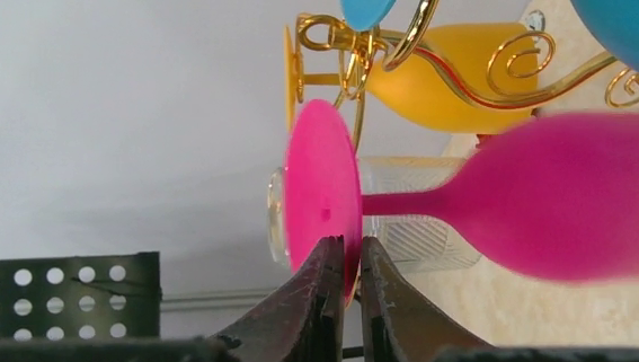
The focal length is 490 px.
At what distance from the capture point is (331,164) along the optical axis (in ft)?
0.51

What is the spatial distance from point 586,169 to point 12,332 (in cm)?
81.4

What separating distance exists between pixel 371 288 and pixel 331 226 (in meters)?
0.06

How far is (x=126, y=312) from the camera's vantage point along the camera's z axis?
751 mm

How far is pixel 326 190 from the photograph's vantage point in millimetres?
161

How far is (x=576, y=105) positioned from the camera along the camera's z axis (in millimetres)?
503

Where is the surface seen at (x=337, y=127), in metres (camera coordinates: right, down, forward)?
(0.006, -0.016, 0.151)

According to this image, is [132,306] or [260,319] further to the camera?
[132,306]

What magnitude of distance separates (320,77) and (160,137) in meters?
0.44

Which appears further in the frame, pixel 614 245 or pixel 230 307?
pixel 230 307

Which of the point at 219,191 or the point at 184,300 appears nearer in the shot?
the point at 219,191

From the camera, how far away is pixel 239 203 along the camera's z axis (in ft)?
2.83

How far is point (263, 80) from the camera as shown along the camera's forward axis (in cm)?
65.2

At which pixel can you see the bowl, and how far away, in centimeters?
[573,196], 16.2 centimeters

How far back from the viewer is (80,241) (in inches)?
34.96

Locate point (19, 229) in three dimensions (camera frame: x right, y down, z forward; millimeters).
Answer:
(-487, 79, 837)

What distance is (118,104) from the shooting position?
0.66m

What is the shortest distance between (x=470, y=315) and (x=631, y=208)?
0.60 meters
